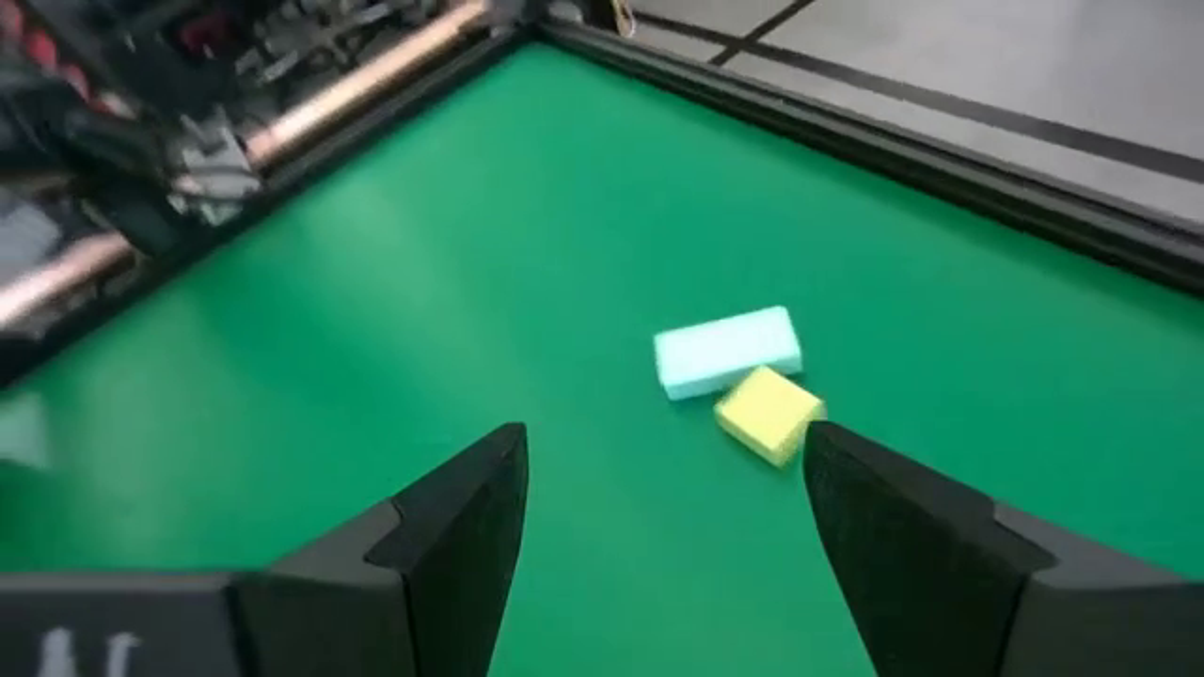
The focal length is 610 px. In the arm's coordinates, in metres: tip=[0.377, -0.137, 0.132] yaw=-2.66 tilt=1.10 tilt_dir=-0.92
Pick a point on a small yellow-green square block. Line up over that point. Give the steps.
Small yellow-green square block: pixel (766, 412)
Spot straight below the gripper: (763, 647)
Error right in the picture ≈ 0.017 m
Error up in the picture ≈ 0.082 m
Picture right, in the arm's axes = (cos(yaw), sin(yaw)) = (cos(-2.66), sin(-2.66)) = (-0.886, -0.463)
Picture up, in the arm's axes = (-sin(yaw), cos(yaw)) = (0.463, -0.886)
Move = error right × picture right + error up × picture up = 0.017 × (-0.886, -0.463) + 0.082 × (0.463, -0.886) = (0.023, -0.081) m
Goal = tip + move = (0.377, -0.137) + (0.023, -0.081) = (0.400, -0.218) m
Length of the move = √(0.023² + (-0.081)²) = 0.084 m
Already lined up (within 0.02 m)? 0.084 ≥ 0.02, so no
